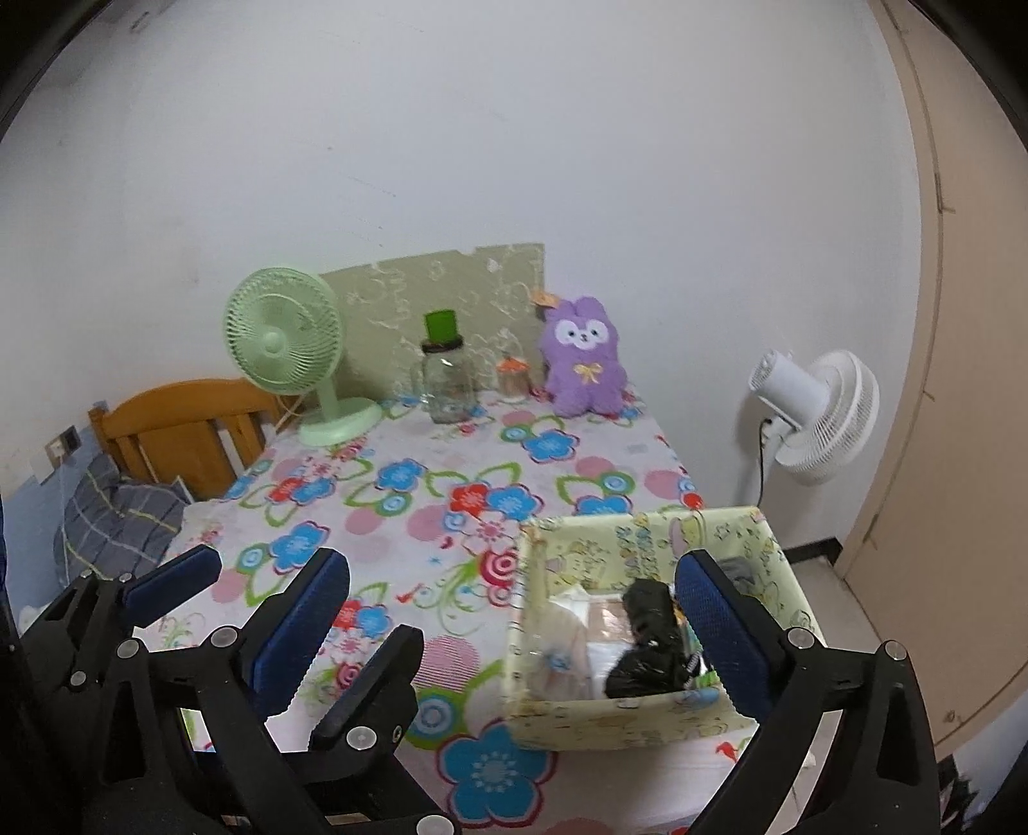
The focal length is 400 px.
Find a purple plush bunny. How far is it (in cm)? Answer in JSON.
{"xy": [584, 363], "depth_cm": 62.8}
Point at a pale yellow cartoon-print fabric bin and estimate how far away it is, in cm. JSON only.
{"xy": [648, 719], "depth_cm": 16.2}
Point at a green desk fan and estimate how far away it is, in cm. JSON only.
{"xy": [289, 345], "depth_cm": 51.1}
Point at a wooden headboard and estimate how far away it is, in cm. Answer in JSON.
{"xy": [186, 431], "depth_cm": 79.7}
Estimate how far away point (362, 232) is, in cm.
63.3
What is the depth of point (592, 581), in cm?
31.0
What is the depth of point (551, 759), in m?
0.207
